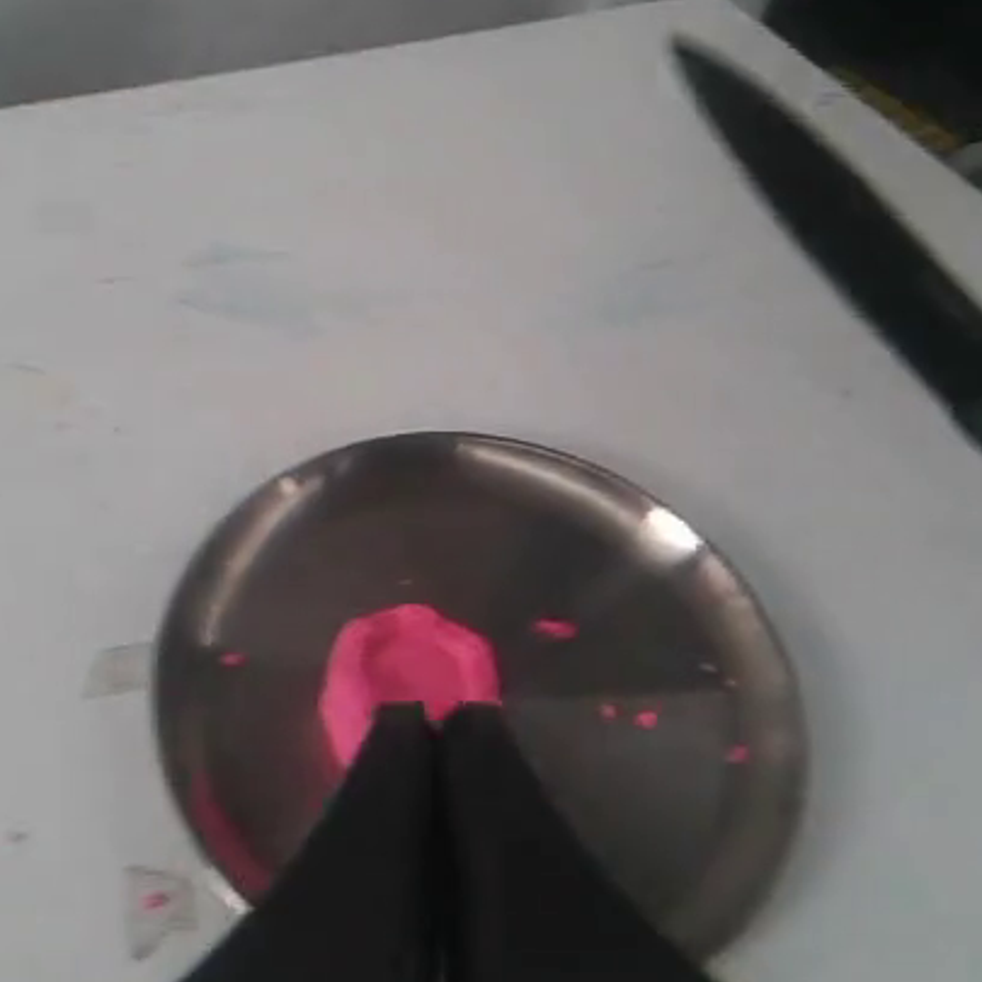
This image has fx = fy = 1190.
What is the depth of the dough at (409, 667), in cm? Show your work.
Physical size: about 6.8 cm
Endpoints: (318, 707), (483, 635)
Size in pixels = sqrt((483 - 318)^2 + (707 - 635)^2) = 180 px
Distance from the camera = focal length * physical size / size in pixels = 1190 * 6.8 / 180 = 45.0 cm
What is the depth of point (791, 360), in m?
0.652
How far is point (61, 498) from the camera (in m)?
0.512
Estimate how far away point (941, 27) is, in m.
2.419
